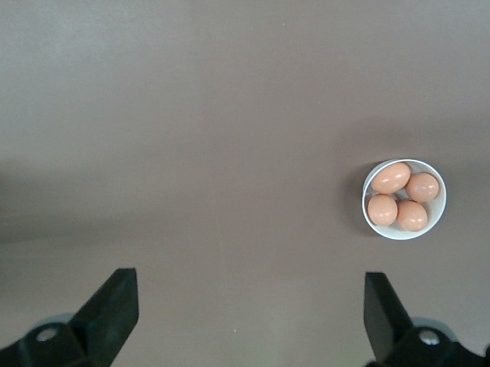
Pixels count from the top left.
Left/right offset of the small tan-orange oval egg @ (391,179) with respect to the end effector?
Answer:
right: 17.0 cm
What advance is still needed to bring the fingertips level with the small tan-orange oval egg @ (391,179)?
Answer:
37.0 cm
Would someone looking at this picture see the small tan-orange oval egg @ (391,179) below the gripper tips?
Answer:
no
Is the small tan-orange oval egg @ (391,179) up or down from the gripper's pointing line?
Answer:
down
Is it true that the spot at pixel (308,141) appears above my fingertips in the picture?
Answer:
yes
